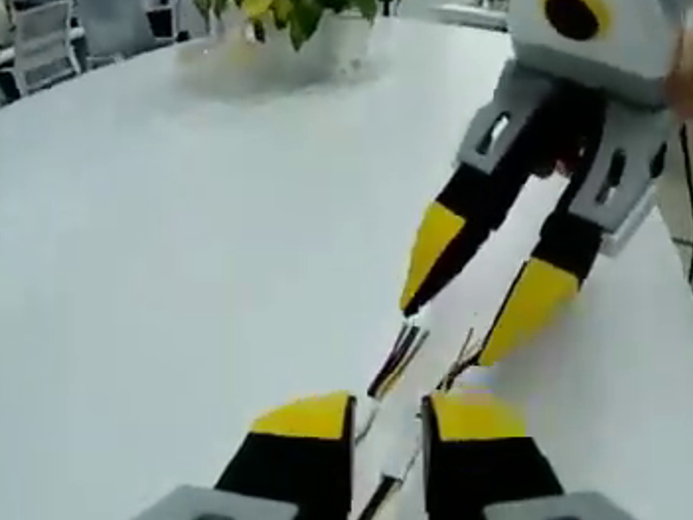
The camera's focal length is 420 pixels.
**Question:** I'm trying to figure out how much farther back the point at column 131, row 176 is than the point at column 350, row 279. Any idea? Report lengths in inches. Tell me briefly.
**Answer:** It's 4.5 in deeper.

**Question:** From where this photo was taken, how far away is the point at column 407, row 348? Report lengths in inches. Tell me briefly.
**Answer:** Looks like 9.2 in.

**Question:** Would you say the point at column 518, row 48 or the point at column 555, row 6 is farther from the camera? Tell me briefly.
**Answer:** The point at column 518, row 48 lies farther out.

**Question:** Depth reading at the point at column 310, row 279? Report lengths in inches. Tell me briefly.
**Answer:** 11.2 in or so.

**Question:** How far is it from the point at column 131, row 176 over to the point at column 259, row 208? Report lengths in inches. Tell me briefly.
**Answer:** approx 6.6 in

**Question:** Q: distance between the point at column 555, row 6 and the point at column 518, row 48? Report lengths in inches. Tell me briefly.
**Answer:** Approximately 1.5 in.

